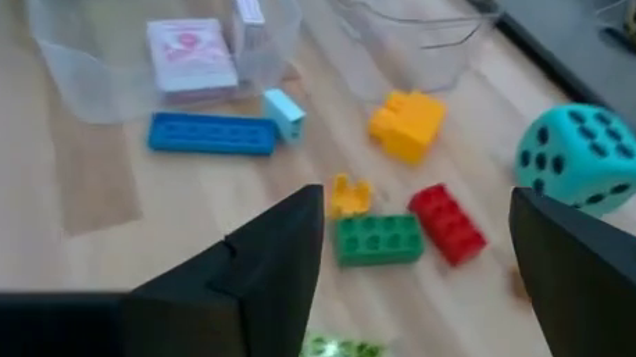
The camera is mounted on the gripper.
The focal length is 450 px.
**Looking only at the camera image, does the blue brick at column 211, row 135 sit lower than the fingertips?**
No.

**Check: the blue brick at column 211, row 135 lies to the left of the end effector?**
yes

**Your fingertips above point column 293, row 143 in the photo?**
No.

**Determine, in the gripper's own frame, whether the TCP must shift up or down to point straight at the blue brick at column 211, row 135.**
The gripper should go down.

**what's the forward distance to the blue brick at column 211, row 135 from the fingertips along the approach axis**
Around 24.8 centimeters to go.

